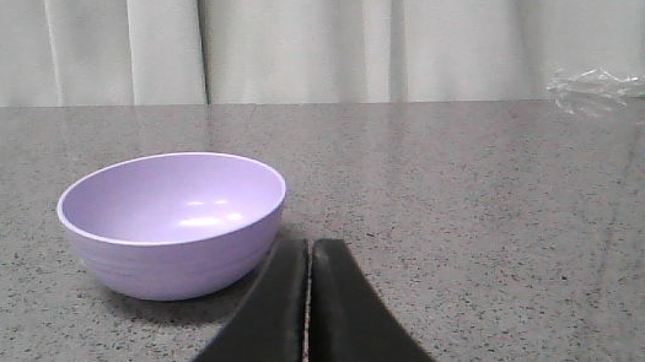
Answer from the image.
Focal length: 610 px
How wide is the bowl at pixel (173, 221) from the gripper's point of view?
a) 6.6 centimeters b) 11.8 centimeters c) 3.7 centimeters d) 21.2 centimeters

b

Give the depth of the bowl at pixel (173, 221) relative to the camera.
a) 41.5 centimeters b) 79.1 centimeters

a

